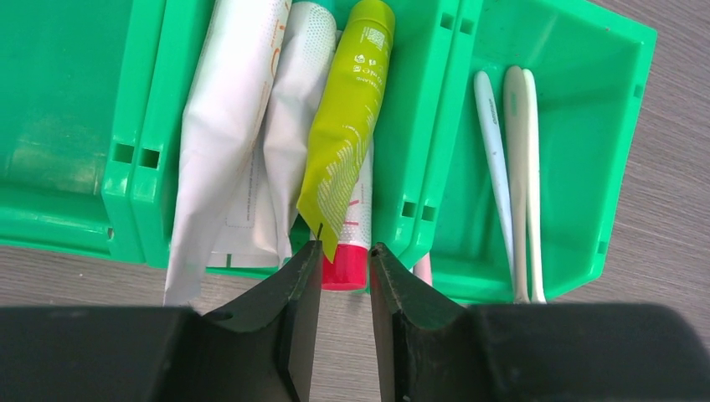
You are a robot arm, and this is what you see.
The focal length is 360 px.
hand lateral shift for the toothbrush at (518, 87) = right by 11.9 centimeters
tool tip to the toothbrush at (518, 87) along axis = 13.9 centimeters
